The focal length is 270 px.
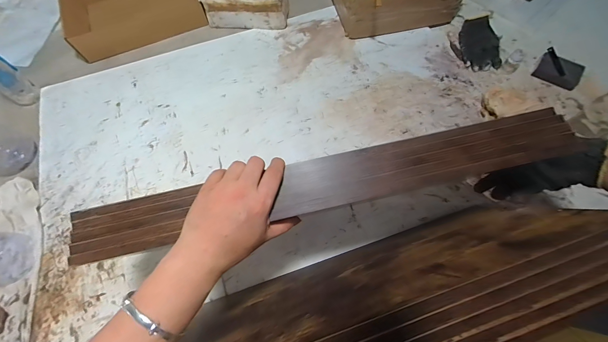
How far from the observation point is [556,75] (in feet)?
2.024

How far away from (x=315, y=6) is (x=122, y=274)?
88.1 cm

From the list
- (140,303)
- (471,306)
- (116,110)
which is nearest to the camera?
(140,303)

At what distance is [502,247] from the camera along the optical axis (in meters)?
0.318

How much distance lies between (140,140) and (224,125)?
20.5cm

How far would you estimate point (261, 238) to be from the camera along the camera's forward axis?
288 mm

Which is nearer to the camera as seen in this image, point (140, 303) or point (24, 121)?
point (140, 303)

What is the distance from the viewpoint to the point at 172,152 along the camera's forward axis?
646 mm

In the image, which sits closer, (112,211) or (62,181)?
(112,211)

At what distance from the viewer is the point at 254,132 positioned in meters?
0.658

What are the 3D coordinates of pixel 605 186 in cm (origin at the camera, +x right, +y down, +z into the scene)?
(40.0, 2.0, 36.1)

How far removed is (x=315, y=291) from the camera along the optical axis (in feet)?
1.211

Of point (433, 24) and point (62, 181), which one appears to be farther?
point (433, 24)

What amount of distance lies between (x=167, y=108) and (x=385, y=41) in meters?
0.611

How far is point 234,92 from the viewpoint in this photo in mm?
709

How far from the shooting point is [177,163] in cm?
63.3

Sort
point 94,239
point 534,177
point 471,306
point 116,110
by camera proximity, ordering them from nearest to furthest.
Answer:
point 471,306
point 94,239
point 534,177
point 116,110

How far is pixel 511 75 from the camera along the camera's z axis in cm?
65.8

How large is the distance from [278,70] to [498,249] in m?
0.629

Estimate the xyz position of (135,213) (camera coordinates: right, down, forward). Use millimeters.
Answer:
(-189, 47, 306)

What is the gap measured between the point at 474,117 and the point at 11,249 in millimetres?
1052

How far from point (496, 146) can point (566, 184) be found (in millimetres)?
187

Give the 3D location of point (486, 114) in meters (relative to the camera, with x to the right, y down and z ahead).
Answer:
(0.415, -0.127, 0.618)
